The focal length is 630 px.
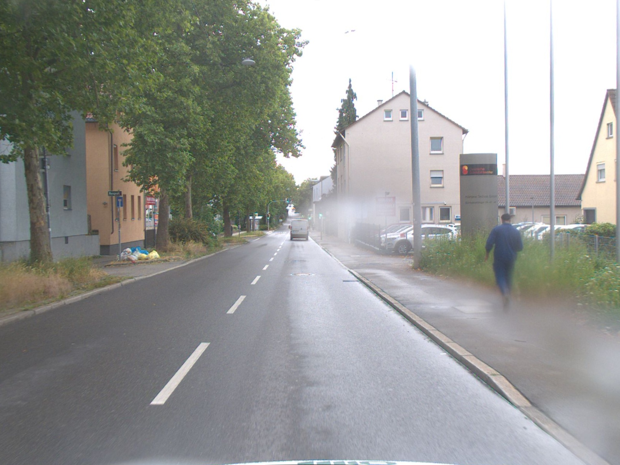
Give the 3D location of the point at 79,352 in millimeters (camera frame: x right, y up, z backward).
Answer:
(-2878, -1429, -7832)

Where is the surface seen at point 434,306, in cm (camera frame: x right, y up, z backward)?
(234, -133, -1178)

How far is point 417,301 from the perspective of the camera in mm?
12619

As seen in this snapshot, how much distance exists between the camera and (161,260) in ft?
89.3

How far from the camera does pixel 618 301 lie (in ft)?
29.5

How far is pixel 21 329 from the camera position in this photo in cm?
956

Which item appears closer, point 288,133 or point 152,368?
point 152,368

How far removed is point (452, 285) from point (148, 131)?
532 inches

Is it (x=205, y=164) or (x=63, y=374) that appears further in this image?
(x=205, y=164)

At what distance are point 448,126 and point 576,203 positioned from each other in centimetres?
1388

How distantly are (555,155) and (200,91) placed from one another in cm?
1620

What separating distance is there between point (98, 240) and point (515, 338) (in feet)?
105

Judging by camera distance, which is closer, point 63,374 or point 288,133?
point 63,374

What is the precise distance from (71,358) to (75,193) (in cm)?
2680

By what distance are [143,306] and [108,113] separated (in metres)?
8.85

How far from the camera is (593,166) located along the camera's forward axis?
45.4 m

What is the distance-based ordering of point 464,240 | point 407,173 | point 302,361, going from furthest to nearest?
point 407,173 → point 464,240 → point 302,361

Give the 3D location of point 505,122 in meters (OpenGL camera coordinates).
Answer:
(5.40, 2.90, -17.24)

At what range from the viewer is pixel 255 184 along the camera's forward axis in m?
68.3

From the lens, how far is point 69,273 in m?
14.3

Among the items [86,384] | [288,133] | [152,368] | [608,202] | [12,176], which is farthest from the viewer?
[288,133]

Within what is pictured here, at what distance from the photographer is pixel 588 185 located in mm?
46265

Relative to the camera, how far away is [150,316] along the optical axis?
36.4 ft
